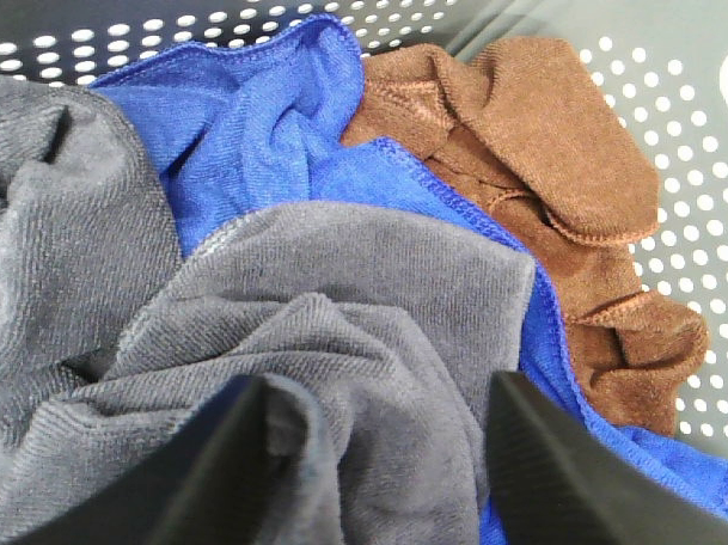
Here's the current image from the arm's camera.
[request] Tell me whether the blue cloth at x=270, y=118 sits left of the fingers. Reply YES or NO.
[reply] YES.
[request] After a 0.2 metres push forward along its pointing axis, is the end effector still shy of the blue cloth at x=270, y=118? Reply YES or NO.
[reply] NO.
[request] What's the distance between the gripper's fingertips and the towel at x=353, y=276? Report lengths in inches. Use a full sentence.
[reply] The gap from the gripper tips to the towel at x=353, y=276 is around 3.2 inches.
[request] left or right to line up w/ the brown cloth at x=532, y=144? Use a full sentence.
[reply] Measured against the claw, the brown cloth at x=532, y=144 lies right.
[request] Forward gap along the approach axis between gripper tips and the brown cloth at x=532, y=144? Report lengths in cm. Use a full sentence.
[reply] Measured along the approach axis, the fingertips are short of the brown cloth at x=532, y=144 by 12.9 centimetres.
